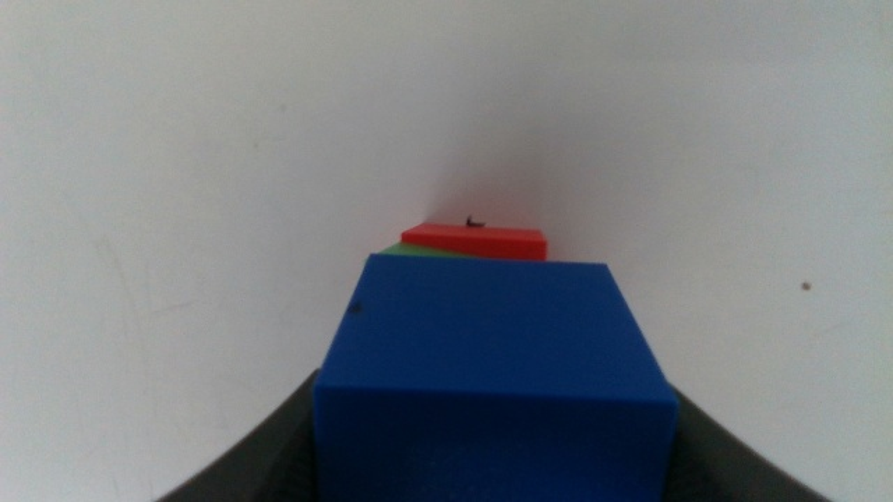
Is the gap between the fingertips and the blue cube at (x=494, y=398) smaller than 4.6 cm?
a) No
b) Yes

b

